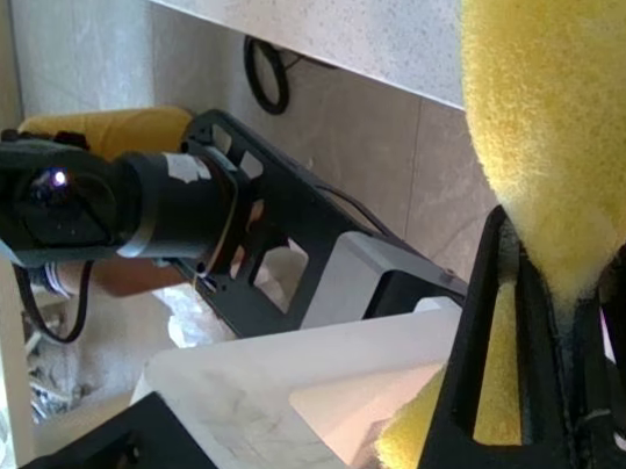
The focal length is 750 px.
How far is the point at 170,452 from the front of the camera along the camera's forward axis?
30.2cm

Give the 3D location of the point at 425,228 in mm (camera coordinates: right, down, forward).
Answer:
(264, -17, 1749)

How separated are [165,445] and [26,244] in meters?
0.291

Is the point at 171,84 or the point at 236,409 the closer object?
the point at 236,409

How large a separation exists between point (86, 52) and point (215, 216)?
2619 mm

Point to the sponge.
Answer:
(617,66)

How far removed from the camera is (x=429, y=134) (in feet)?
5.573

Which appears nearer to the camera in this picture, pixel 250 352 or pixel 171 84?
pixel 250 352

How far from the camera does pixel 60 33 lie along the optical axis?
126.73 inches

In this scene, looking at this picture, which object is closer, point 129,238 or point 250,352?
point 250,352

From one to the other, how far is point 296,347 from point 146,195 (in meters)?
0.269

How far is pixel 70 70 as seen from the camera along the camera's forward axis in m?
3.222

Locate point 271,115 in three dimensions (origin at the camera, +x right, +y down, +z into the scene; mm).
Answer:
(-106, -334, 2177)

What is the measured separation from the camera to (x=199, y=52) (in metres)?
2.405

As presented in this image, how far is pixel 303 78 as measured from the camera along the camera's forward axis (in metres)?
2.035

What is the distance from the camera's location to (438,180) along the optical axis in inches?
66.63

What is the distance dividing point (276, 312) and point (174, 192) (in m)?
0.124

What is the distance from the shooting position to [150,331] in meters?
2.911
